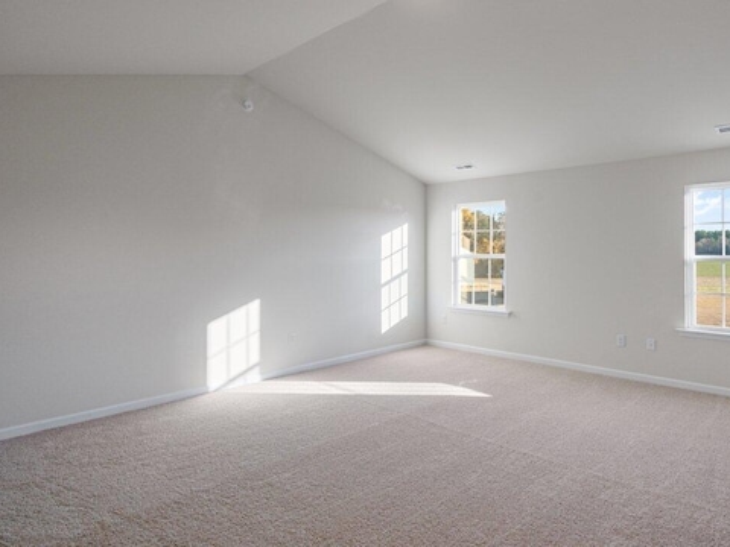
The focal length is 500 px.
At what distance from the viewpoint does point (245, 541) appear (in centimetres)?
234

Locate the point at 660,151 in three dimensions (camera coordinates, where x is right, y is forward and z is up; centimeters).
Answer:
(280, 453, 116)

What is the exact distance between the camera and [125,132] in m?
4.30

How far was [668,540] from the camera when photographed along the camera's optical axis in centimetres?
215

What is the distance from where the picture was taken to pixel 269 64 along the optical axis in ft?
15.3

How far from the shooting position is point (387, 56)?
4.11m

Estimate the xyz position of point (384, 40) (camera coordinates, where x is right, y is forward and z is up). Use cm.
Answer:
(16, 390, 181)

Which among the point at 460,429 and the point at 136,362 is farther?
the point at 136,362

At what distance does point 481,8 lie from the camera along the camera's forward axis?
10.8 feet

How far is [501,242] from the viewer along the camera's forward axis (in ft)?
20.3

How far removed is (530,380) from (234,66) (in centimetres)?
407

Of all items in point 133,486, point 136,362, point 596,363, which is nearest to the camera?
point 133,486

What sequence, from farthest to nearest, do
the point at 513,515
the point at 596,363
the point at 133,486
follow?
the point at 596,363, the point at 133,486, the point at 513,515

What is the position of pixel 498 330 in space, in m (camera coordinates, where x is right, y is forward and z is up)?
(1.66, 6.12, -0.71)

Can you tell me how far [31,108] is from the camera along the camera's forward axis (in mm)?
3861

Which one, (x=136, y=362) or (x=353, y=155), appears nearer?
(x=136, y=362)

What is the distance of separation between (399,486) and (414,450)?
520mm

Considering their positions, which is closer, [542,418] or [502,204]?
[542,418]

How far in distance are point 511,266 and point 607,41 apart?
3.09 m

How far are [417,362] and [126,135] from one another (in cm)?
371

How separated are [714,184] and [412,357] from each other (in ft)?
12.0

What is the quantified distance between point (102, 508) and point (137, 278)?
2.10 meters

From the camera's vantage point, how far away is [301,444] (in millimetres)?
3487
